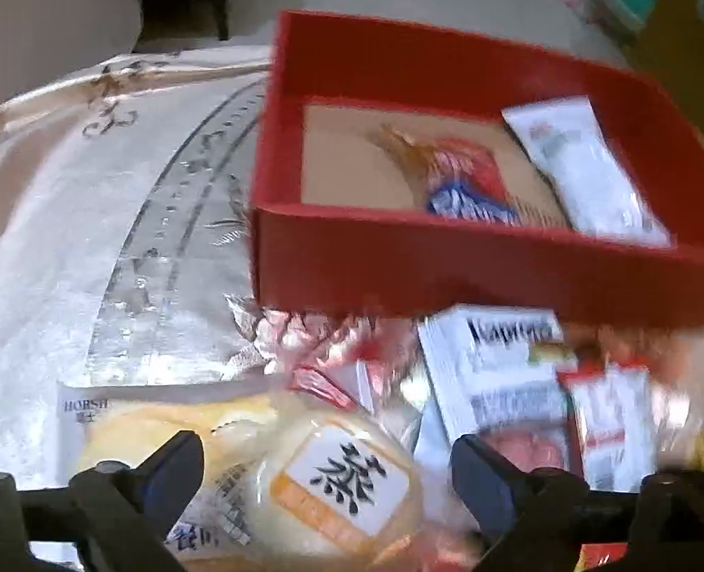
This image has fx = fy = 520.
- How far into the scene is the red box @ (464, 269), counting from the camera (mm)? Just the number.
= 221
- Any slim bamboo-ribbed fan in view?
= no
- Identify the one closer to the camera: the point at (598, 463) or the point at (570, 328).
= point at (598, 463)
